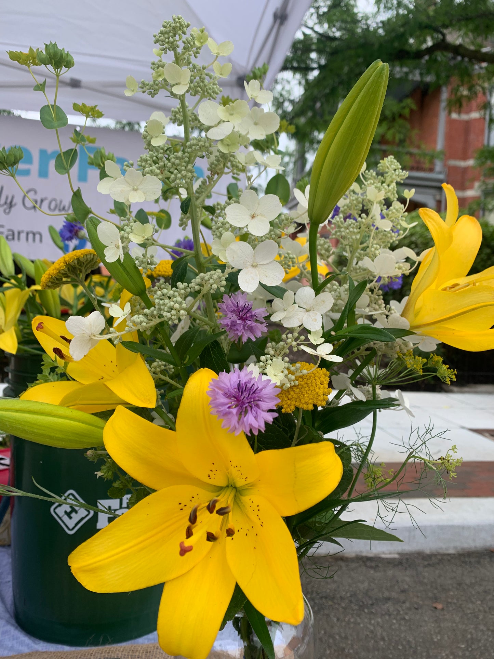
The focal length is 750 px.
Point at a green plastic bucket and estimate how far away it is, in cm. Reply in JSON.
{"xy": [53, 547], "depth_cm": 81.4}
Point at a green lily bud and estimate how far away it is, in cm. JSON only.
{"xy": [347, 142], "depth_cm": 45.0}
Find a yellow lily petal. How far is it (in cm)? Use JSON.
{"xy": [142, 544], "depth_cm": 43.5}
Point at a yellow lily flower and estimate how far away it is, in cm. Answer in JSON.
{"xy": [91, 373], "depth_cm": 49.1}
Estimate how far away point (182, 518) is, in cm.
45.0
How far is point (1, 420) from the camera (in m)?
0.425
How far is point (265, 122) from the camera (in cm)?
48.1
